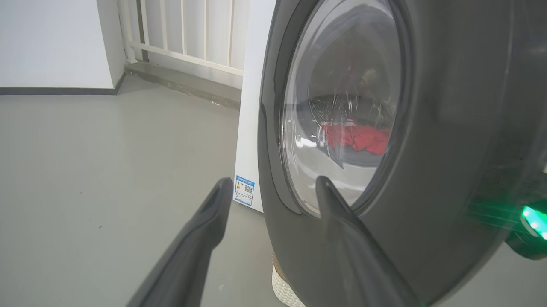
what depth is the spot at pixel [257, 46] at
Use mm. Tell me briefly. 432mm.
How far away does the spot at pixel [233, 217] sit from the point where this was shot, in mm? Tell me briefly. Close to 662mm.
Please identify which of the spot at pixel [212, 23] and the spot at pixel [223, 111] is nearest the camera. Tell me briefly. That would be the spot at pixel [212, 23].
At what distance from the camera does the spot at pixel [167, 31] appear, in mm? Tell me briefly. Looks like 1081mm.
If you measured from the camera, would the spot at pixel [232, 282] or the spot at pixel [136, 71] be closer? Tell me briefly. The spot at pixel [232, 282] is closer to the camera.
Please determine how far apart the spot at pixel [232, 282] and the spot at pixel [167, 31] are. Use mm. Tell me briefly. Roughly 1205mm.
